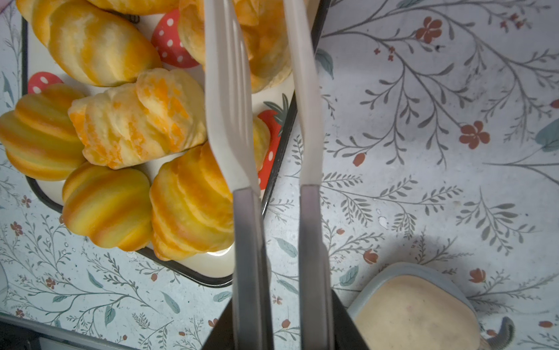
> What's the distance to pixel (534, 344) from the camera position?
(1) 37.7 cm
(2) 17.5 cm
(2)
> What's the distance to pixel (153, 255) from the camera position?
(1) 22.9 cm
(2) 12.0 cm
(1)
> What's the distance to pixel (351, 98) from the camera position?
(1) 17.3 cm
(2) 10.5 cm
(1)
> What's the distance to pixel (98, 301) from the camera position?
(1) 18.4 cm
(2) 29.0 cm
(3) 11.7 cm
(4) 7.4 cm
(2)
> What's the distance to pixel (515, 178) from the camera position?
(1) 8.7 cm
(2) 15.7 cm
(2)
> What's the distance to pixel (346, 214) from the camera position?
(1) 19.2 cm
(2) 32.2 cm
(1)
